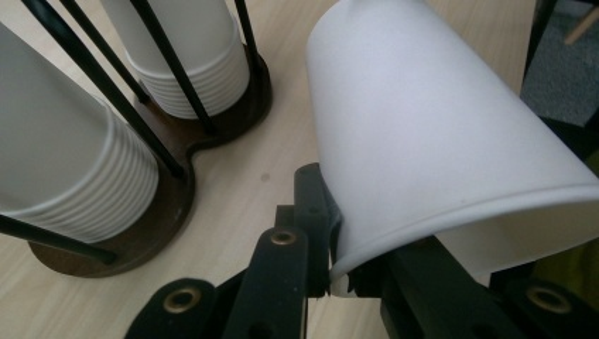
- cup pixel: (438,141)
